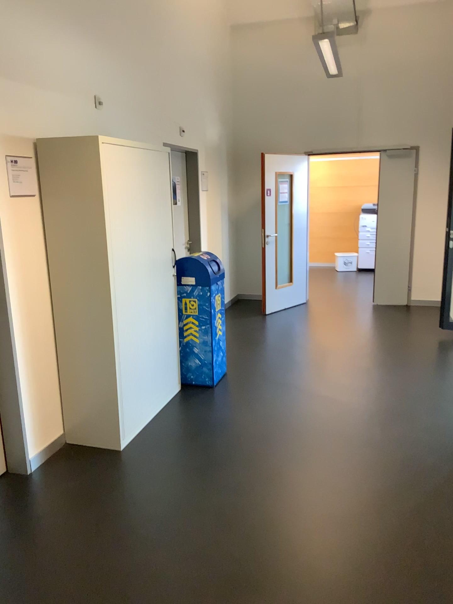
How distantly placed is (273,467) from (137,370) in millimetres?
1090

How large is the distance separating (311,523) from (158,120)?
3.66 metres

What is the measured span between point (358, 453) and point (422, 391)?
113 centimetres

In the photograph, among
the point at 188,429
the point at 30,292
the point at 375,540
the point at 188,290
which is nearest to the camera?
the point at 375,540

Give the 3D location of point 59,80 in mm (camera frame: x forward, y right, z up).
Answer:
(3051, -1013, 1308)

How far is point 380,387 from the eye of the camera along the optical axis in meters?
4.00

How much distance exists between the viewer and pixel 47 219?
9.66 feet

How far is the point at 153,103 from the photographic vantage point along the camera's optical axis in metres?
4.53

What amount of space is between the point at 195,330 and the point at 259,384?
2.35 feet

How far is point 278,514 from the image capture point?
2484mm

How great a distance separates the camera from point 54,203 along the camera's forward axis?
2924 mm

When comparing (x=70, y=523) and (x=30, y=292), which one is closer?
(x=70, y=523)

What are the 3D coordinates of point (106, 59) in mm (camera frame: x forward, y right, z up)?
(3609, -858, 1700)

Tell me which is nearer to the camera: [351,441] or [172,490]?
[172,490]

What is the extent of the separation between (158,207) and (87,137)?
795 mm

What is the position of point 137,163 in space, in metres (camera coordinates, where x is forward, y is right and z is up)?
(3.20, -0.56, 0.84)

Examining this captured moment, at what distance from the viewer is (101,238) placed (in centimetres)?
288

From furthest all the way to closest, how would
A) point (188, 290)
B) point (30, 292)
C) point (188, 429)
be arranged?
1. point (188, 290)
2. point (188, 429)
3. point (30, 292)

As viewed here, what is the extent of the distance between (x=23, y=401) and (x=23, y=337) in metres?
0.36

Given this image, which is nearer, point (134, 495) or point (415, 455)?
point (134, 495)

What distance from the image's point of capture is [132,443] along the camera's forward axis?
323cm

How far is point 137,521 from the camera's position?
8.05 feet

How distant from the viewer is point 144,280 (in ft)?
11.2
